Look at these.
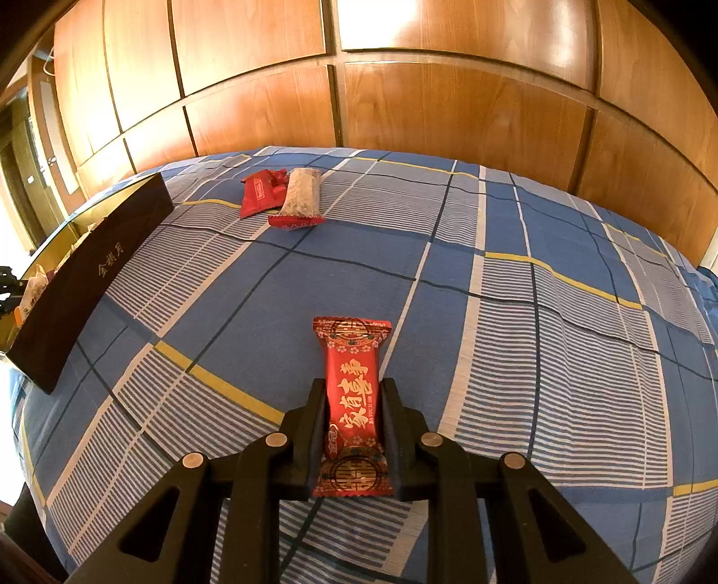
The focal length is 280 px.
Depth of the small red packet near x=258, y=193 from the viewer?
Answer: 242 mm or so.
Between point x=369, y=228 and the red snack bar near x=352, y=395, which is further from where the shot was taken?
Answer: Probably point x=369, y=228.
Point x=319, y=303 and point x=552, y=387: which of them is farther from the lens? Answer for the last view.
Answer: It's point x=319, y=303.
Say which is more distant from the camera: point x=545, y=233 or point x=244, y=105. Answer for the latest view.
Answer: I'd go with point x=244, y=105.
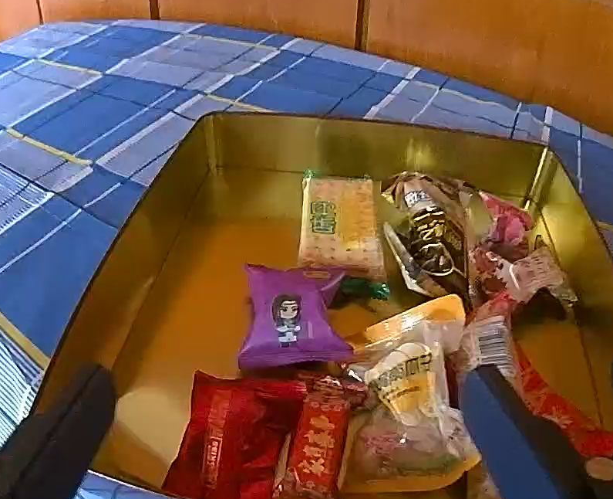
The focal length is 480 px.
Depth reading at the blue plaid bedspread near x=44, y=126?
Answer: That's 437 mm.
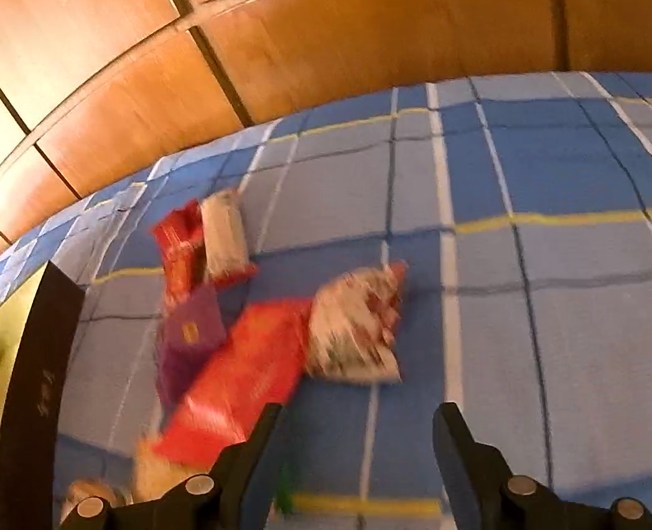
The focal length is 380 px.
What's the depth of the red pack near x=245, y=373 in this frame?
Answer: It's roughly 178 mm from the lens.
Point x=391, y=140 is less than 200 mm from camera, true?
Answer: No.
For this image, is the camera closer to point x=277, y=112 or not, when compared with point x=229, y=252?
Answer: No.
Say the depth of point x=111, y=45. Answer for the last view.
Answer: 380 mm or so.
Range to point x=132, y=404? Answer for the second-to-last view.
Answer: The depth is 223 mm.
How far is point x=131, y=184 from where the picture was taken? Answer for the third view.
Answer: Somewhere near 460 mm.
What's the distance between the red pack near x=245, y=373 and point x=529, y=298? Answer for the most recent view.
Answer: roughly 147 mm
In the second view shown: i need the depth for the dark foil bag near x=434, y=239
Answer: Depth: 278 mm.
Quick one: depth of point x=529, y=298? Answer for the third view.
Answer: Its depth is about 174 mm.
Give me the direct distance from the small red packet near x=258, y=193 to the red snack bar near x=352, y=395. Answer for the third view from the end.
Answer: About 223 mm apart.
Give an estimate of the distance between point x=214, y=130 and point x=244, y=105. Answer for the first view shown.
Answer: roughly 110 mm
